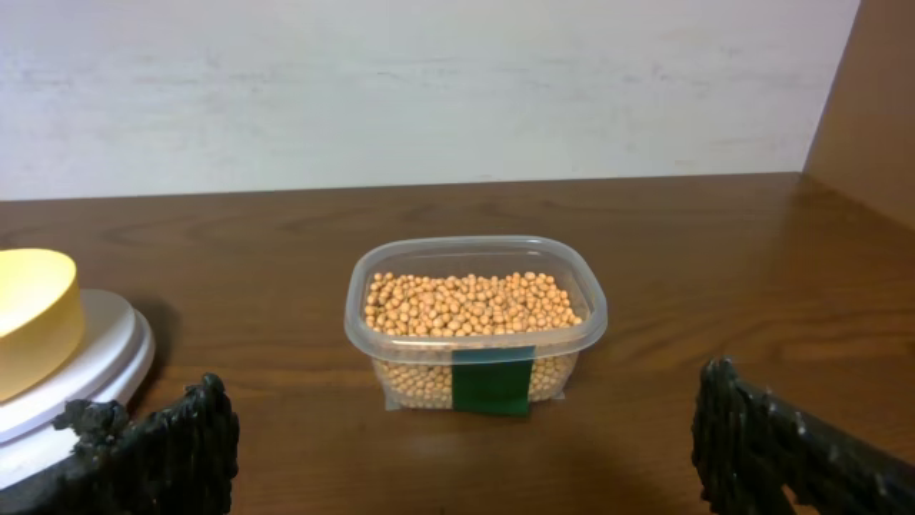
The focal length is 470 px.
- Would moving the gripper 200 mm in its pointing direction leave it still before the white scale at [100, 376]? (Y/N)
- N
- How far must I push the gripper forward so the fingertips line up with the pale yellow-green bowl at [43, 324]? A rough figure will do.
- 145 mm
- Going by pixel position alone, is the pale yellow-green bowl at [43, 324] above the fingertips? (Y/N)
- Y
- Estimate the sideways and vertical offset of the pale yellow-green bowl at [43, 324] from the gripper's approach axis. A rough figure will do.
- left 231 mm, then down 71 mm
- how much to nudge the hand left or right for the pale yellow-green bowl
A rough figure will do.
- left 231 mm
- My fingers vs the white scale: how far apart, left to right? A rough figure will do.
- left 217 mm
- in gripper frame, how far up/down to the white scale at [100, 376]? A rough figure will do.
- down 114 mm
